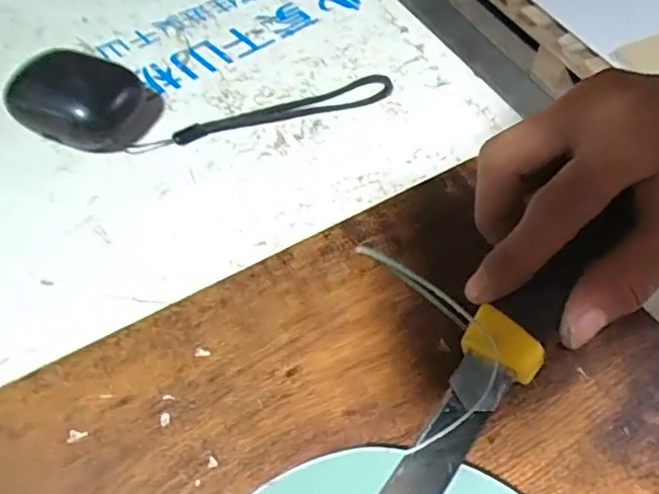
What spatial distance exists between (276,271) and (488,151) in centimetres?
10.3

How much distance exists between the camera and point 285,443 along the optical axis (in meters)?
0.21

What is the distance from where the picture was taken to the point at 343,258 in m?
0.26

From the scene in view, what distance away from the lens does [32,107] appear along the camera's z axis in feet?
0.93

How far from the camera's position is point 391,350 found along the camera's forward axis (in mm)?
236

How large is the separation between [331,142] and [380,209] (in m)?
0.05

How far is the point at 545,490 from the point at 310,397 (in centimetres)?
9.0

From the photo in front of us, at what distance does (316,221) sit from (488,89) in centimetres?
14.1

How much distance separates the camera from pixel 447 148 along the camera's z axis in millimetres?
307

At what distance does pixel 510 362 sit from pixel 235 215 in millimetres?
141

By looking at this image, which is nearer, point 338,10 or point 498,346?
point 498,346

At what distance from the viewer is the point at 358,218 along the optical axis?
0.902 ft

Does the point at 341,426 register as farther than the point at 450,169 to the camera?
No

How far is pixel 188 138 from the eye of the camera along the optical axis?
0.30 meters

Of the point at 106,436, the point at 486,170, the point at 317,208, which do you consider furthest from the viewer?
the point at 317,208

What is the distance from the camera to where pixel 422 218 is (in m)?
0.28

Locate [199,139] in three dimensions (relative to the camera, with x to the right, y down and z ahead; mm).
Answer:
(-67, -56, 303)

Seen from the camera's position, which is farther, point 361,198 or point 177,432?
point 361,198

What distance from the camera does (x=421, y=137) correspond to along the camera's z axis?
312mm

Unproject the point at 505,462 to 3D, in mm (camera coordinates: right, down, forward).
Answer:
(64, 78, 211)

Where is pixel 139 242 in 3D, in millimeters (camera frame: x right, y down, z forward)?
(-86, -2, 266)

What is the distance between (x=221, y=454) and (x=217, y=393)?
0.02 metres

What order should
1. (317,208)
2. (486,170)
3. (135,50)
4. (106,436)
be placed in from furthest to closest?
(135,50), (317,208), (486,170), (106,436)
